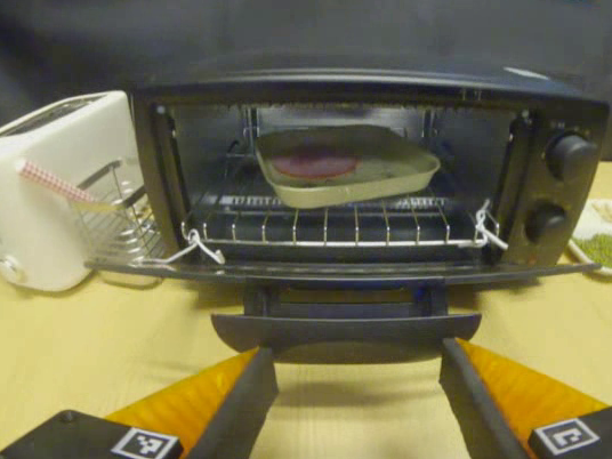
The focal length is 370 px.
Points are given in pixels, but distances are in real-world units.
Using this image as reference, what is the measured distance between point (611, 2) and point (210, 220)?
2.546ft

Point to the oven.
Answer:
(368, 172)

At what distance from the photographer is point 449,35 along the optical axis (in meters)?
0.45

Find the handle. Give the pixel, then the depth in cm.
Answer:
(345, 330), 14.9 cm

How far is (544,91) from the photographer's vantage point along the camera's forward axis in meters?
0.19

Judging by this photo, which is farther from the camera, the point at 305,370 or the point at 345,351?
the point at 305,370

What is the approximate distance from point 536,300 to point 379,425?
7.46 inches

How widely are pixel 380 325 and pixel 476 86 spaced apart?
0.18 meters

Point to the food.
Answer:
[313,164]

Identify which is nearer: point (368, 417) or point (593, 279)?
point (368, 417)

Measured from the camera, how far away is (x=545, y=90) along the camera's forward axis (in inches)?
7.48

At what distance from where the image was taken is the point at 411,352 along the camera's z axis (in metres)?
0.15

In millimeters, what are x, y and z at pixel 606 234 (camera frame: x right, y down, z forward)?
(347, 19, 320)

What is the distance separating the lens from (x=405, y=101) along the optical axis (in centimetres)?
20.9

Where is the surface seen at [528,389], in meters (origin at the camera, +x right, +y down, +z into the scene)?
(0.071, 0.064, 0.095)

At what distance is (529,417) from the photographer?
0.258ft

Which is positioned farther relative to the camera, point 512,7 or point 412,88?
point 512,7

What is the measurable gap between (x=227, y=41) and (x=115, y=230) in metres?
0.36

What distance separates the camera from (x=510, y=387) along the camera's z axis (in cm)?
9.9

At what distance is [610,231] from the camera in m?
0.32
